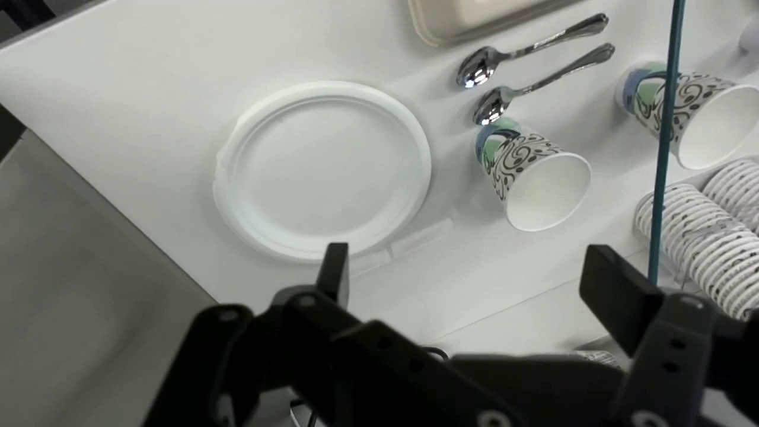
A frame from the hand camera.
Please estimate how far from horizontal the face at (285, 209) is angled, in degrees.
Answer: 1
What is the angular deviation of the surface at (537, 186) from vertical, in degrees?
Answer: 88
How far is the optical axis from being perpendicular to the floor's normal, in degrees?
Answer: 50
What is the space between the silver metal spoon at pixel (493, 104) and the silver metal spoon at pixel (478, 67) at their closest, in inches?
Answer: 0.8
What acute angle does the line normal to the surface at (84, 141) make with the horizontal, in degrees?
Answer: 90
